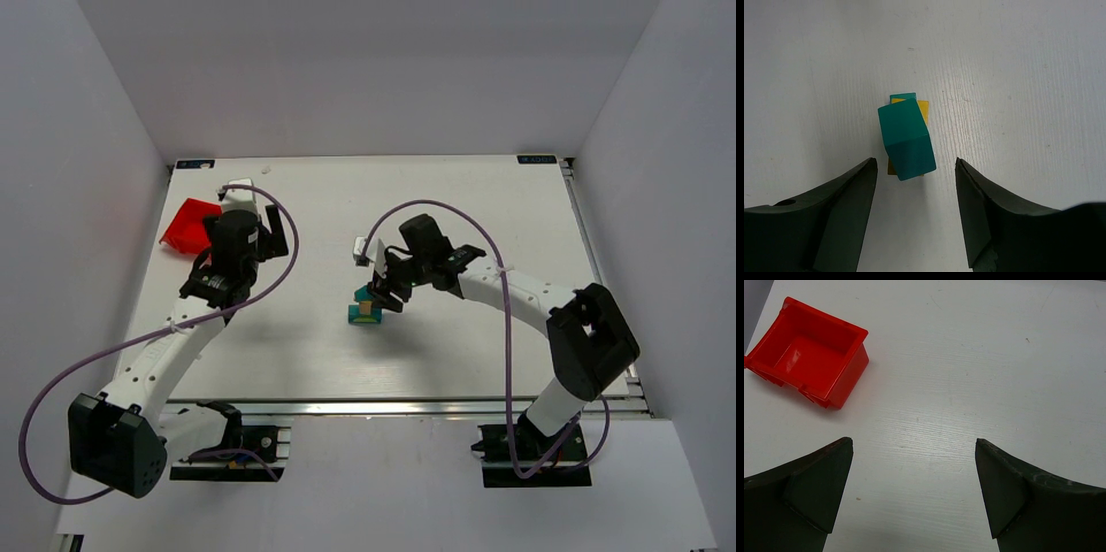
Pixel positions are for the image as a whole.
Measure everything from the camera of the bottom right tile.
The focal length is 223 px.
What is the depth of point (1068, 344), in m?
0.42
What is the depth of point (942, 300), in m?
0.43
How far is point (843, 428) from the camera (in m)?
0.36
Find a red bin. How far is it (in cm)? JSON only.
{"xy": [807, 359], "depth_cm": 39.1}
